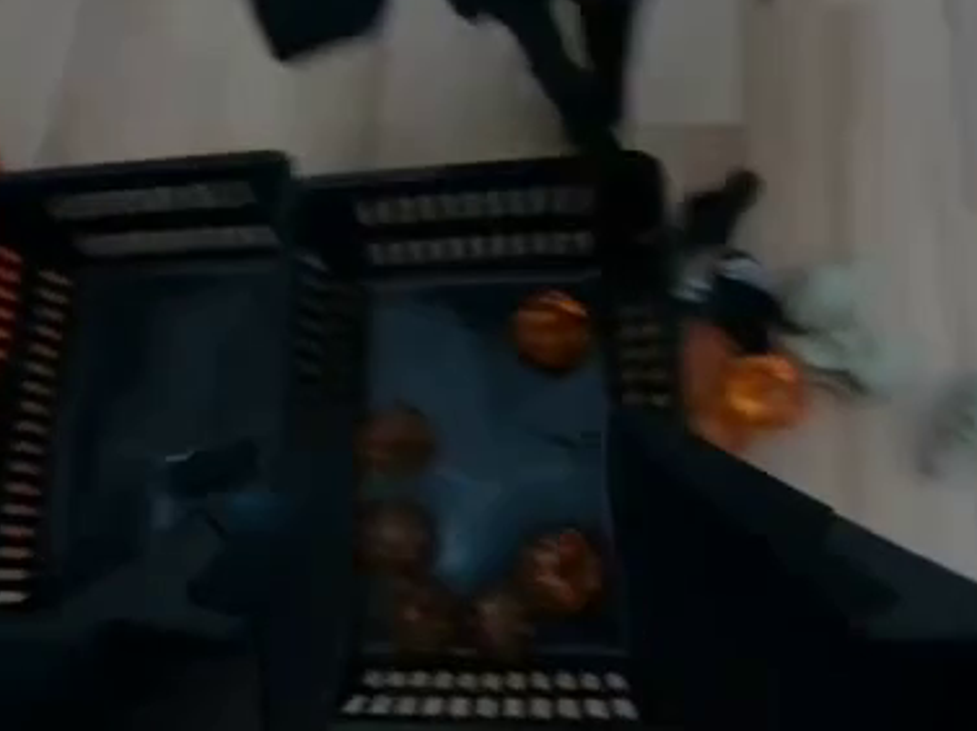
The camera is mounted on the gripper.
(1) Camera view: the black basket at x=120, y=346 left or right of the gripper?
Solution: left
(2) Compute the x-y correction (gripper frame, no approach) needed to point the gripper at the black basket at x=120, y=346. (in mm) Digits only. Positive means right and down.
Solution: -113, 66
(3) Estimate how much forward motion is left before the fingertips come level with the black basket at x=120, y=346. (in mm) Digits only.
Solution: 185
